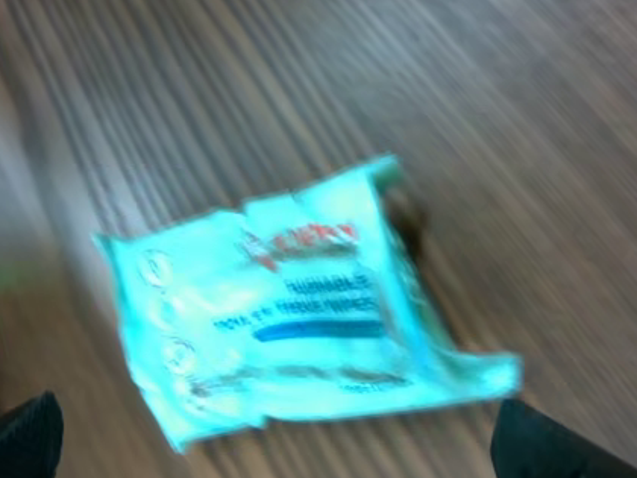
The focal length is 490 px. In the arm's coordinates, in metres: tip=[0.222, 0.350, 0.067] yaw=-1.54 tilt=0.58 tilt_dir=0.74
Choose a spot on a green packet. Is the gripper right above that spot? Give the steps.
Green packet: pixel (284, 327)
Going straight down, the gripper lands at: (347, 363)
Error right in the image ≈ -0.021 m
Error up in the image ≈ 0.008 m
Image right, in the arm's axes = (cos(yaw), sin(yaw)) = (cos(-1.54), sin(-1.54)) = (0.031, -1.000)
Image up, in the arm's axes = (-sin(yaw), cos(yaw)) = (1.000, 0.031)
Move = error right * image right + error up * image up = -0.021 * (0.031, -1.000) + 0.008 * (1.000, 0.031) = (0.007, 0.021) m
New position = tip + move = (0.222, 0.350) + (0.007, 0.021) = (0.229, 0.371) m
Distance to move = sqrt(0.007^2 + 0.021^2) = 0.022 m
Lined up (within 0.02 m)? 0.022 >= 0.02, so no
